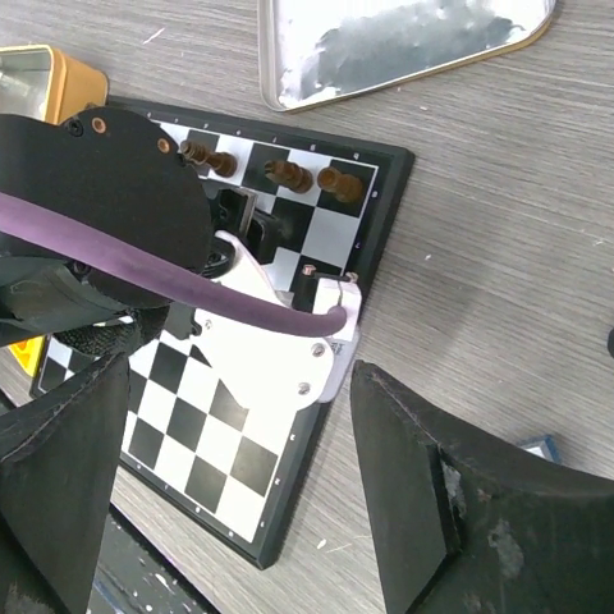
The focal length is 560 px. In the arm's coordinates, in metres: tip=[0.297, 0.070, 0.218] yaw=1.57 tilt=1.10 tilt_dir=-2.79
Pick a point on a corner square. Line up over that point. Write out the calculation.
Corner square: pixel (253, 466)
Where the gripper would land: (440, 370)
Error right in the picture ≈ -0.122 m
Error up in the picture ≈ -0.064 m
Picture right, in the arm's axes = (cos(yaw), sin(yaw)) = (cos(1.57), sin(1.57)) = (0.001, 1.000)
Picture up, in the arm's axes = (-sin(yaw), cos(yaw)) = (-1.000, 0.001)
Move = error right × picture right + error up × picture up = -0.122 × (0.001, 1.000) + (-0.064) × (-1.000, 0.001) = (0.064, -0.122) m
Target = tip + move = (0.297, 0.070) + (0.064, -0.122) = (0.361, -0.052) m
Length of the move = √(0.064² + (-0.122)²) = 0.138 m
Lined up before moving (within 0.02 m)? 0.138 ≥ 0.02, so no
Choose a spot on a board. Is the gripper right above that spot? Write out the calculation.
Board: pixel (219, 453)
Where the gripper would land: (440, 370)
Error right in the picture ≈ -0.151 m
Error up in the picture ≈ -0.059 m
Picture right, in the arm's axes = (cos(yaw), sin(yaw)) = (cos(1.57), sin(1.57)) = (0.001, 1.000)
Picture up, in the arm's axes = (-sin(yaw), cos(yaw)) = (-1.000, 0.001)
Move = error right × picture right + error up × picture up = -0.151 × (0.001, 1.000) + (-0.059) × (-1.000, 0.001) = (0.059, -0.151) m
Target = tip + move = (0.297, 0.070) + (0.059, -0.151) = (0.356, -0.081) m
Length of the move = √(0.059² + (-0.151)²) = 0.162 m
Lined up (within 0.02 m)? 0.162 ≥ 0.02, so no
